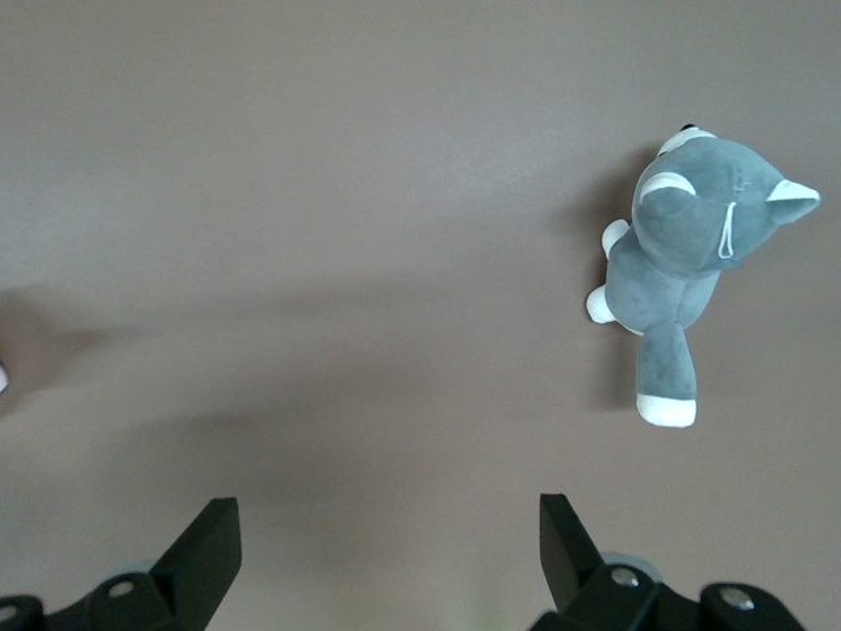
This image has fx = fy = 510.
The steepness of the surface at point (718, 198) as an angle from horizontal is 11°.
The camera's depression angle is 79°.
